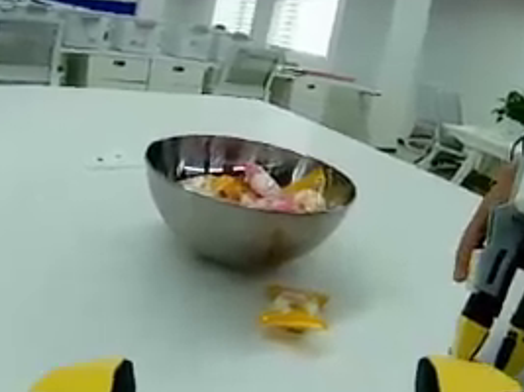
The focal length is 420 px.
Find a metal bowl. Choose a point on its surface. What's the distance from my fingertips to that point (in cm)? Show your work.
Where the fingertips would meet: at (267, 326), depth ≈ 12.4 cm
Metal bowl: at (244, 238), depth ≈ 31.4 cm
Forward = object depth - fingertip depth = 31.4 - 12.4 = 19.0 cm
Right of the fingertips ≈ -2.2 cm
Down from the fingertips ≈ 0.4 cm
Straight-line distance = √(forward² + right² + down²) = √(19.0² + (-2.2)² + 0.4²) = 19.1 cm
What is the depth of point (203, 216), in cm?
30.8
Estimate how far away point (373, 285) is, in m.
0.398
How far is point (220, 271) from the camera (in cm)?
36.7
